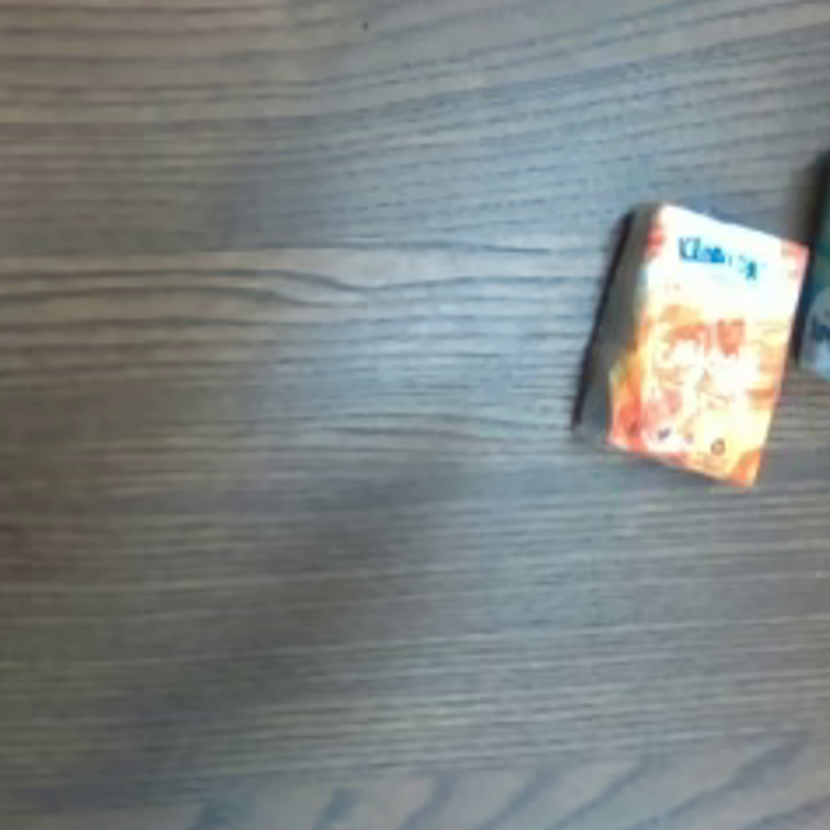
[request] How wide is the orange box where the fingers would close on it?
A) 3.2 inches
B) 2.2 inches
C) 4.9 inches
[reply] B
